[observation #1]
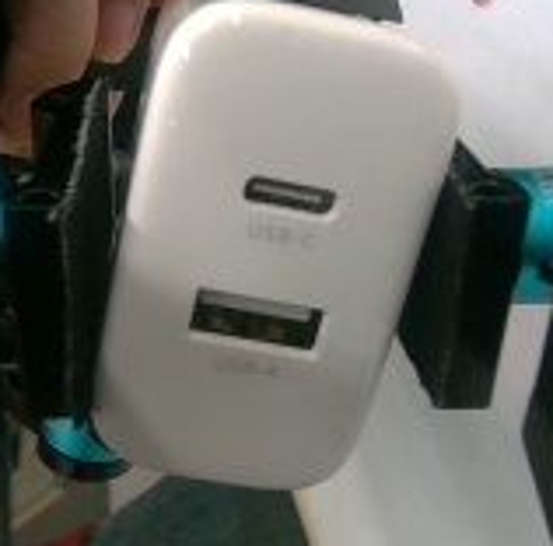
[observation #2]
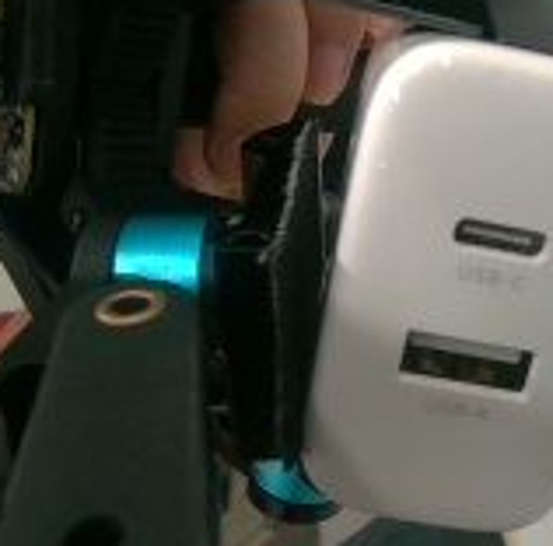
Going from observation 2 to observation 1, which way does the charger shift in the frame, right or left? left
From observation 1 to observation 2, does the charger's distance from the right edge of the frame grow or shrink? shrink
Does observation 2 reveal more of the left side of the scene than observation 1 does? yes
